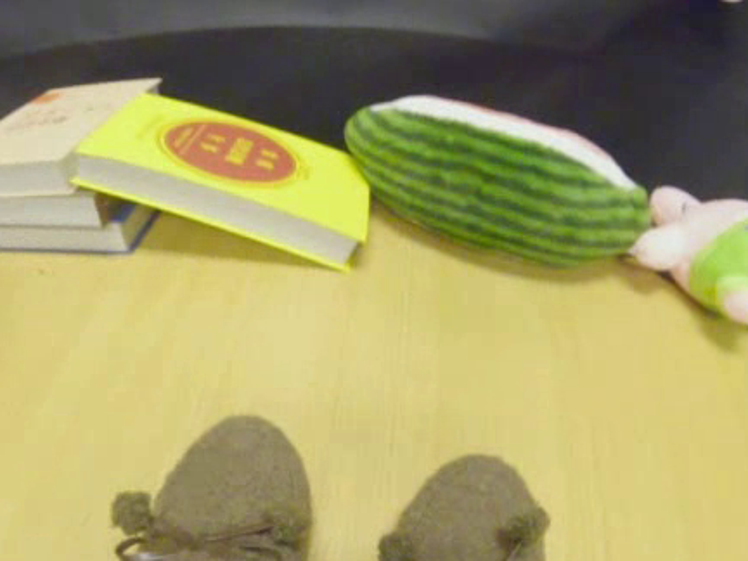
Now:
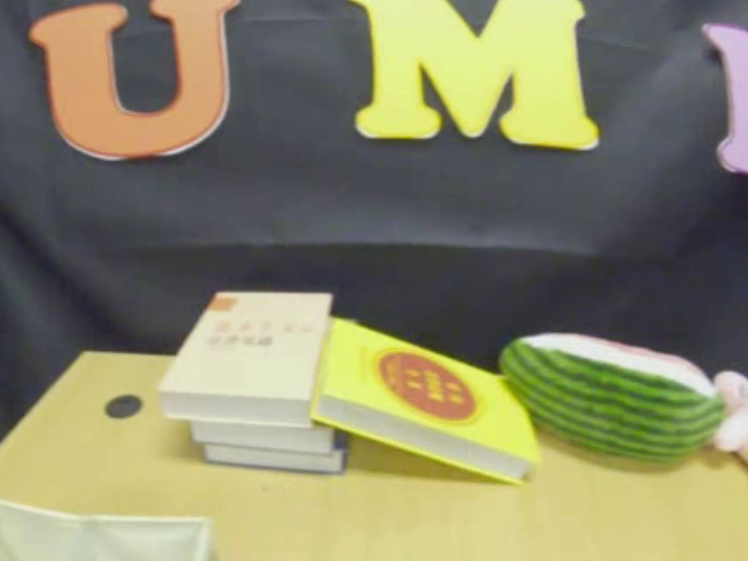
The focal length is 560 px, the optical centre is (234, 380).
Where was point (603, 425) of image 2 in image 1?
[457, 200]
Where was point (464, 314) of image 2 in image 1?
[321, 95]
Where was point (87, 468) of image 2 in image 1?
out of view
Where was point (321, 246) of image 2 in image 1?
[157, 37]
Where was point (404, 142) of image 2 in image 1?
out of view
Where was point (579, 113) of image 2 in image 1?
out of view
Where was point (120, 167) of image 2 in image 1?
out of view
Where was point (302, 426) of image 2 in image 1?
[67, 193]
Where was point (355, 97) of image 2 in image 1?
out of view
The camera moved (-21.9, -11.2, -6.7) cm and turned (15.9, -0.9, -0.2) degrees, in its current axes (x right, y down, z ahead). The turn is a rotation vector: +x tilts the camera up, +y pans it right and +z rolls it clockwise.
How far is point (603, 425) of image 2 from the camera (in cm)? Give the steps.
In image 1: (457, 200)
Lens distortion: too large to triangulate
Depth ≈ 55.4 cm
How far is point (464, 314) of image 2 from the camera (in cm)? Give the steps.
In image 1: (321, 95)
Lens distortion: too large to triangulate
Depth ≈ 80.9 cm
